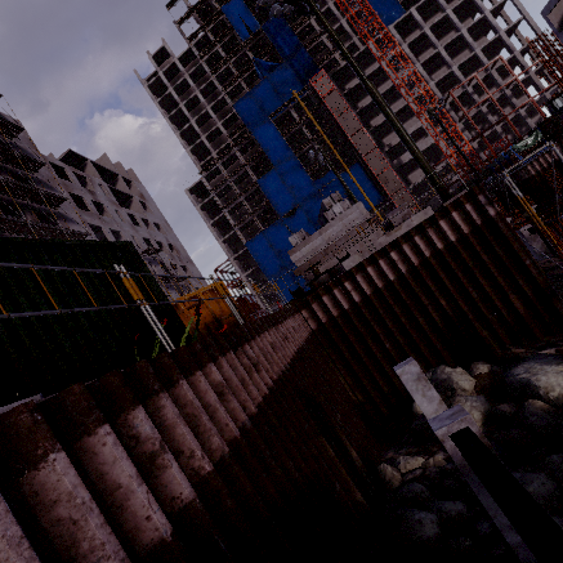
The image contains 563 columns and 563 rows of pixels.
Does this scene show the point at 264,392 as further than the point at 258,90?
No

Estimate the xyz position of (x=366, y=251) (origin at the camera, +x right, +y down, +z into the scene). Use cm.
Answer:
(328, -107, 1706)

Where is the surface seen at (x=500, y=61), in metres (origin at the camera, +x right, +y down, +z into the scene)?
(35.80, -36.03, 77.24)

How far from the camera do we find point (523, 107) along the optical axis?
71741 mm

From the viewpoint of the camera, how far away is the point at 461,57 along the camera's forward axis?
78.1 m

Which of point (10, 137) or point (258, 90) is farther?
point (258, 90)

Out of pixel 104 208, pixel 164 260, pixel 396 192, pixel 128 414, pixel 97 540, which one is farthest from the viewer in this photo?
pixel 396 192

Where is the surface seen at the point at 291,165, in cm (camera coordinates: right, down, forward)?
(133, -1993, 7565)

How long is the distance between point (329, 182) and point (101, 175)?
37.5 metres

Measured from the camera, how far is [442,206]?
16.8 meters

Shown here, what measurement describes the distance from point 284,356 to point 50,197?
114 ft

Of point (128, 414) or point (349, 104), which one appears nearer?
point (128, 414)

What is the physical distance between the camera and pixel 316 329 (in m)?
16.6

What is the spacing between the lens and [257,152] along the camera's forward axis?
76665 mm

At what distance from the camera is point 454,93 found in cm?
7813

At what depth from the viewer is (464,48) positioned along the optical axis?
256 ft

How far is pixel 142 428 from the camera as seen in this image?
3.13 meters

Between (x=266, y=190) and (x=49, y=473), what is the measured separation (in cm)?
7603

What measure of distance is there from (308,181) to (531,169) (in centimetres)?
4114

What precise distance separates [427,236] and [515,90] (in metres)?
75.0

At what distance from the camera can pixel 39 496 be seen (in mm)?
2062

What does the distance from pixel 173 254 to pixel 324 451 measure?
5735cm

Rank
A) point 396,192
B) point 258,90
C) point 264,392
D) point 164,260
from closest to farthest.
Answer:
point 264,392 < point 164,260 < point 396,192 < point 258,90
